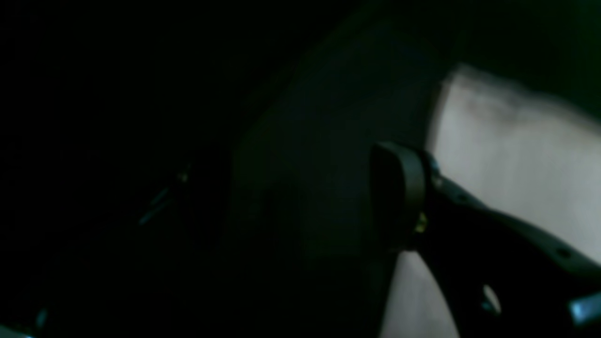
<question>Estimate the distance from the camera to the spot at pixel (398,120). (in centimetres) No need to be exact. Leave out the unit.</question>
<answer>20</answer>
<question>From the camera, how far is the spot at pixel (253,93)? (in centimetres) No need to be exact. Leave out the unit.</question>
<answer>20</answer>
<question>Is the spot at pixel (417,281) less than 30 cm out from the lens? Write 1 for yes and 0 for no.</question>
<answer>1</answer>
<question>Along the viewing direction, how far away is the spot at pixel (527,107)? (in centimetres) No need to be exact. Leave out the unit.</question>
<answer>20</answer>
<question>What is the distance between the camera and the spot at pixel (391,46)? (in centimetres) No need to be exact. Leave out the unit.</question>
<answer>20</answer>
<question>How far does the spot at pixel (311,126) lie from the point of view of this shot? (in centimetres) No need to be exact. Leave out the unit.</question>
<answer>20</answer>
